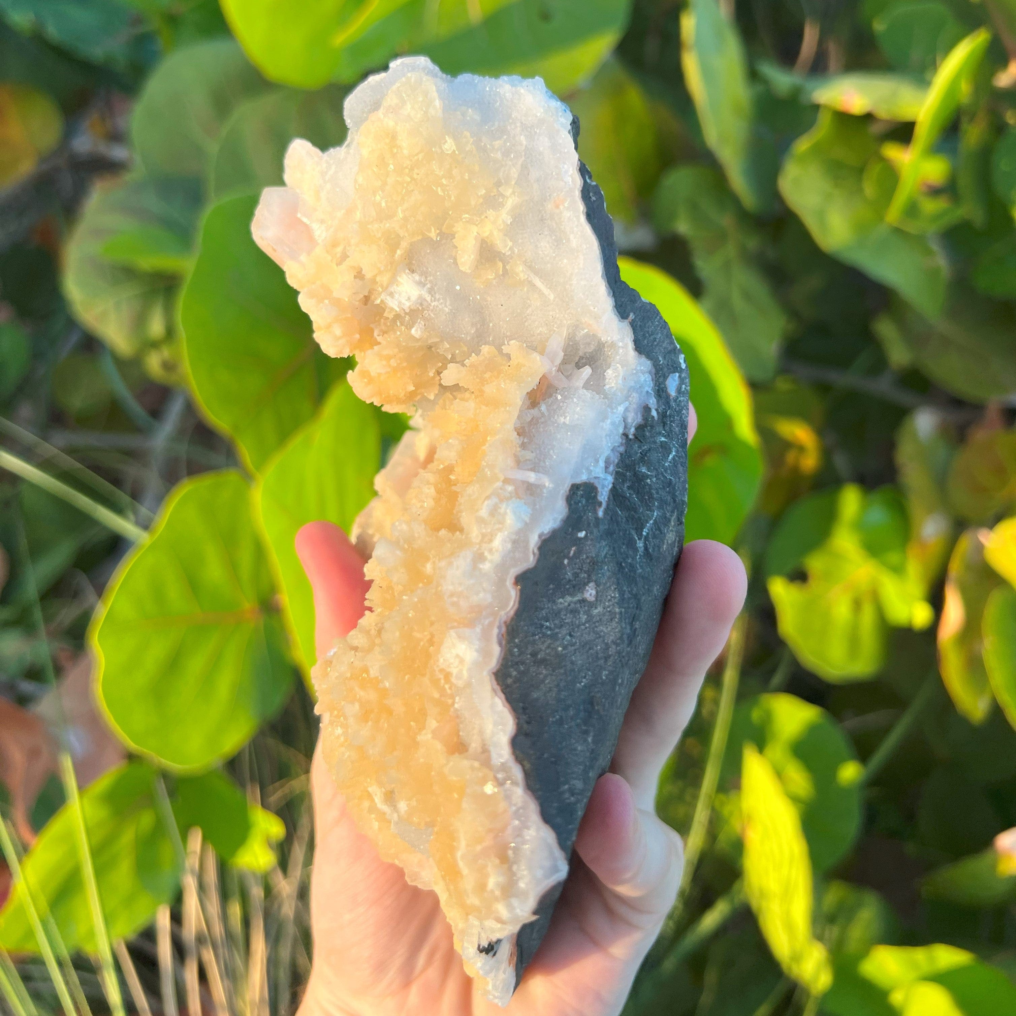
Lengthwise, the yellow-green leaf @ (779,875) comes in at around 8 cm.
Setting the mineral specimen @ (488,485) against the green leaf @ (193,631), the bigger one is the mineral specimen.
From where the picture was taken, the green leaf @ (193,631) is about 35 cm away.
Along the camera's viewing axis, the mineral specimen @ (488,485) is 23 cm out.
The mineral specimen @ (488,485) is approximately 6 cm in width.
